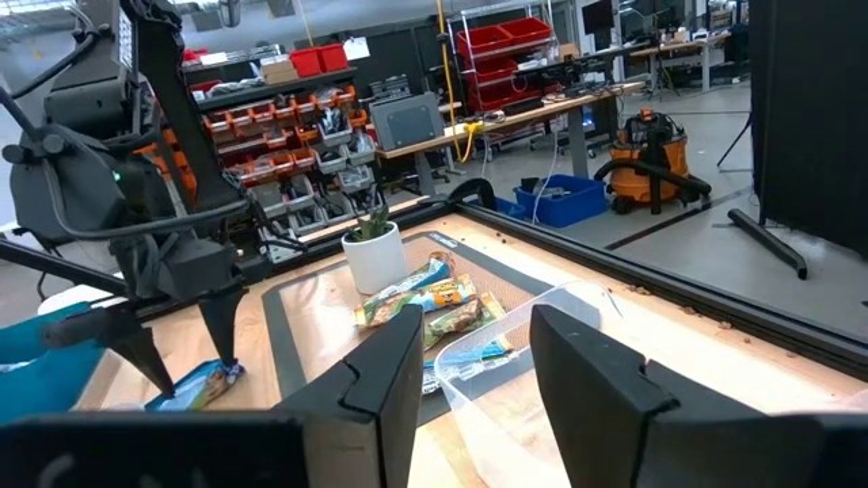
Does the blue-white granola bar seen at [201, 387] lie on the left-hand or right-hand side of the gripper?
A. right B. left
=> B
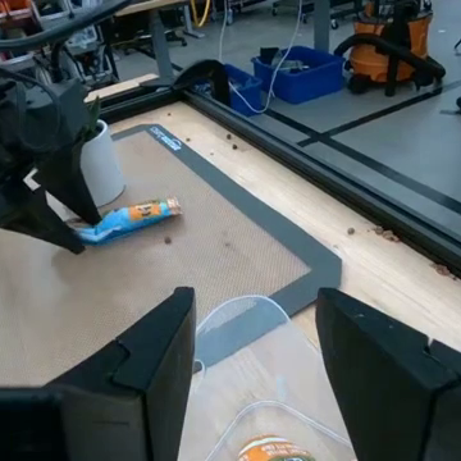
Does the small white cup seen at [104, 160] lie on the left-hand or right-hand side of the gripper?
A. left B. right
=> A
